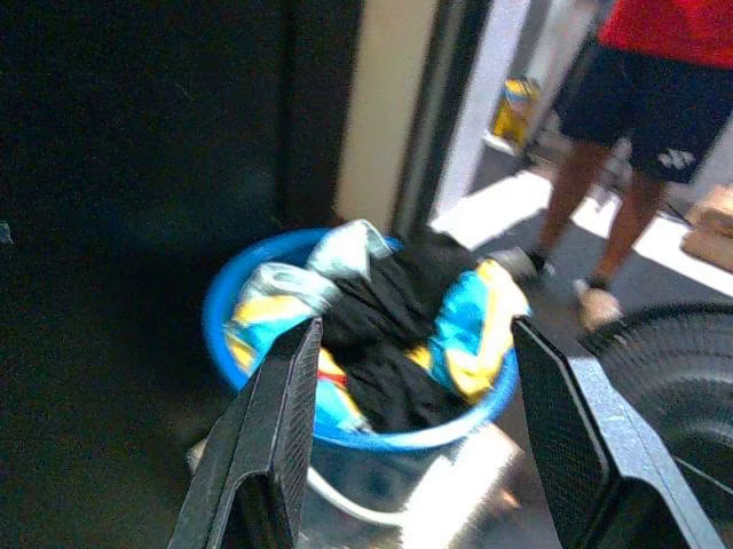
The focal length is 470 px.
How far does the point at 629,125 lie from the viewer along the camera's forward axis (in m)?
1.151

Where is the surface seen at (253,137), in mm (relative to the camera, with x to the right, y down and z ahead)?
(-118, -139, 486)

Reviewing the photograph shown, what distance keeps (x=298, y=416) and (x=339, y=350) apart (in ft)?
1.302

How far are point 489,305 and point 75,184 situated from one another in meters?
0.398

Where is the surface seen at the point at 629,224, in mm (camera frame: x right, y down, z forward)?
(724, -125, 1266)

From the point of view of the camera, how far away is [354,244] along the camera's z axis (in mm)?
529

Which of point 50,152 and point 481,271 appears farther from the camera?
point 481,271

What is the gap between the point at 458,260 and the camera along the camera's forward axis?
21.06 inches

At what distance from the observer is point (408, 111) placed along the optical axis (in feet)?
3.880

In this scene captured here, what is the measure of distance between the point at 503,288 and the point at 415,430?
0.182 meters

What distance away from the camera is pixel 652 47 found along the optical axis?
101.6 cm

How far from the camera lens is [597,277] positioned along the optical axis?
138.1 cm

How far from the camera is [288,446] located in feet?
0.255

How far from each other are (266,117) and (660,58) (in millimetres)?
980

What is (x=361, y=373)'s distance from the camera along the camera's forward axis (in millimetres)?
465

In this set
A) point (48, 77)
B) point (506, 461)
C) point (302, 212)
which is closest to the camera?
point (48, 77)

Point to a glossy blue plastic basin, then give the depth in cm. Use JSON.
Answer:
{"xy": [230, 300], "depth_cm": 47.9}

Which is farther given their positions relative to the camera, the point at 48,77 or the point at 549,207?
the point at 549,207
